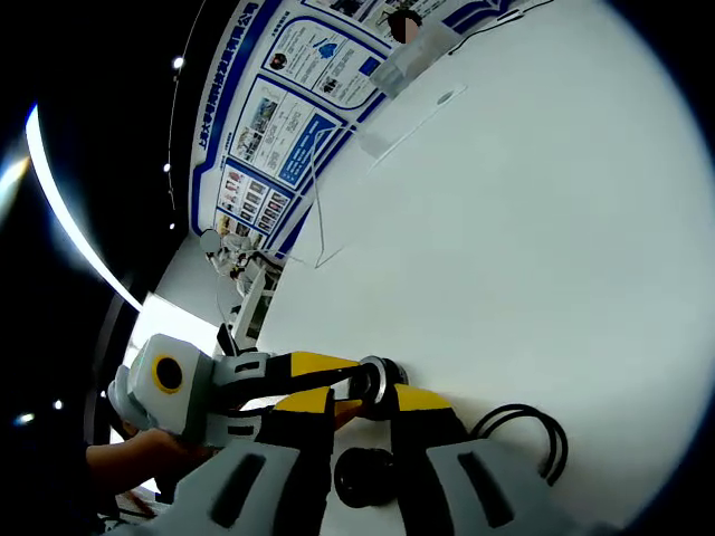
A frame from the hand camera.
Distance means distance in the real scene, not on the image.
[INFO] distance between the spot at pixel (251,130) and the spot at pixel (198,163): 110 centimeters
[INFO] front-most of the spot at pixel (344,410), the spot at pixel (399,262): the spot at pixel (344,410)
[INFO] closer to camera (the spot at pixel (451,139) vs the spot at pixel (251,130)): the spot at pixel (451,139)
